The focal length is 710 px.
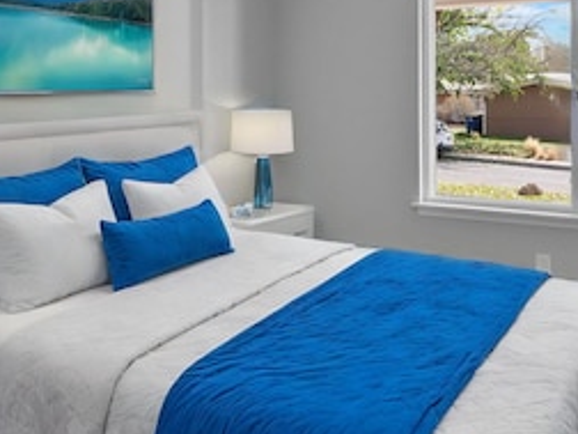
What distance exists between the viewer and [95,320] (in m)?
2.38

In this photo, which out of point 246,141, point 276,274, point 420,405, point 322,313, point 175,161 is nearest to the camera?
point 420,405

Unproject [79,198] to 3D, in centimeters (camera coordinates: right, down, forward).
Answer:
(-86, -8, 292)

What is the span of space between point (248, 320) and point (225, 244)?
842 mm

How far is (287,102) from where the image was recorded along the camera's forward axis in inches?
197

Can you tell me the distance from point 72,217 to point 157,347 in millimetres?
879

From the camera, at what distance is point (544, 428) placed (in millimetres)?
1760

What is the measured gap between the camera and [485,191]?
4.59 m

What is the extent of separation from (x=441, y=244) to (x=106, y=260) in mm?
2424

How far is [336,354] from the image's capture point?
6.95 feet

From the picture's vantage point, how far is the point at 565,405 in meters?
1.90

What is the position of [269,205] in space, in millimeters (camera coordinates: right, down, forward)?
(-126, -83, 4529)

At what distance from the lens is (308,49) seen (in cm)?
487

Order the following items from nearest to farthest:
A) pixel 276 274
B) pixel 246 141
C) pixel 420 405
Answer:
pixel 420 405 < pixel 276 274 < pixel 246 141

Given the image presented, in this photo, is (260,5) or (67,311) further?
(260,5)

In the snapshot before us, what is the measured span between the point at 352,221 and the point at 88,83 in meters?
2.10

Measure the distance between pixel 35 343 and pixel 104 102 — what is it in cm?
172

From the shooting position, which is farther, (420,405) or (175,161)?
(175,161)

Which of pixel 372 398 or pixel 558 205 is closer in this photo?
pixel 372 398

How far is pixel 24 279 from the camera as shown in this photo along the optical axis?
101 inches

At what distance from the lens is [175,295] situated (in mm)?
2650

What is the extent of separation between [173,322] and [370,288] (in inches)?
30.9

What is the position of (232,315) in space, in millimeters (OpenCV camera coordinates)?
(-192, 327, 2466)
